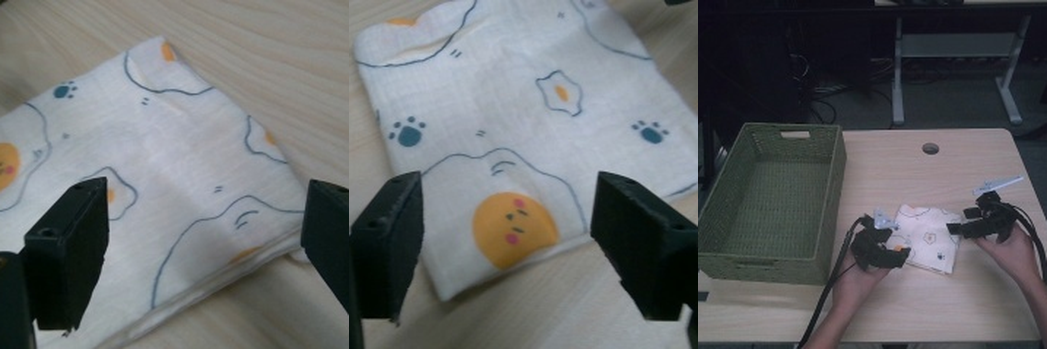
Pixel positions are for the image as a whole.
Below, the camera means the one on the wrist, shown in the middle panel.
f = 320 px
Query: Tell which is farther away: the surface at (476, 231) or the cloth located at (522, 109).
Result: cloth located at (522, 109)
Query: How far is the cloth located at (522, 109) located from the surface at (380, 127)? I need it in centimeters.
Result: 7.0
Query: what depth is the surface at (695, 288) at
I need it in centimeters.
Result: 7.2
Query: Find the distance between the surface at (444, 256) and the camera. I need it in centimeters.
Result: 12.3
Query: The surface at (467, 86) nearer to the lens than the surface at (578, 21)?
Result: yes
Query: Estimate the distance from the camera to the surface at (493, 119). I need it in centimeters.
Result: 15.3
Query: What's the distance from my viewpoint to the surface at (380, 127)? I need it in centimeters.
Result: 14.4
